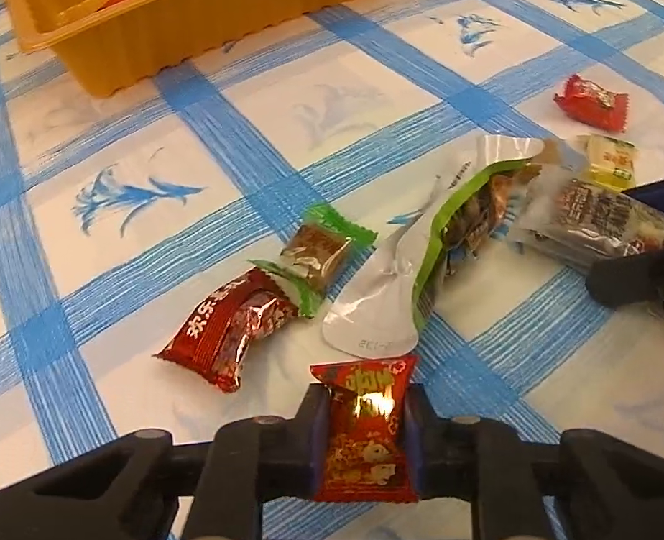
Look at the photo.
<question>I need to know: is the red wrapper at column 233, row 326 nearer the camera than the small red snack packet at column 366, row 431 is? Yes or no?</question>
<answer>No</answer>
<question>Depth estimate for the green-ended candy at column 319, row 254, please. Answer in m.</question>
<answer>0.197</answer>
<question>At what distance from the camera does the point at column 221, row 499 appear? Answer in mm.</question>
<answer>73</answer>
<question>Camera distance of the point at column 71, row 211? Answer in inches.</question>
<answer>9.5</answer>
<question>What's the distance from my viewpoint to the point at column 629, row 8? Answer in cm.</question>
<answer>34.1</answer>
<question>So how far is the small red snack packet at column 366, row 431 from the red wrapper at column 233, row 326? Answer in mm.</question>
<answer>65</answer>
